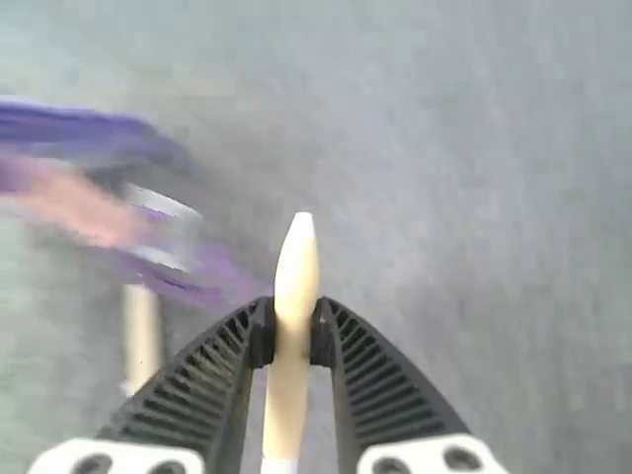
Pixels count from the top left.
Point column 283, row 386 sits 0.132 metres from the camera.
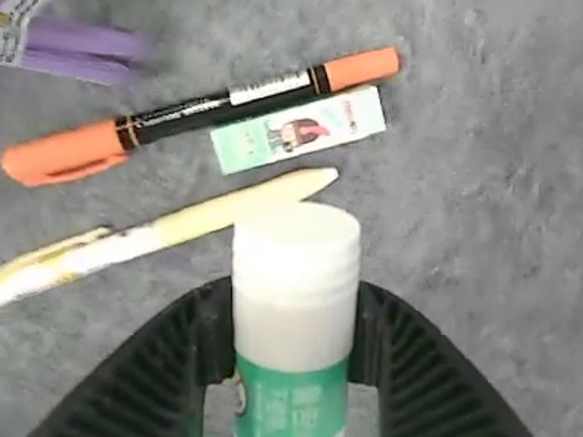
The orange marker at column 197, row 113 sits 0.230 metres from the camera.
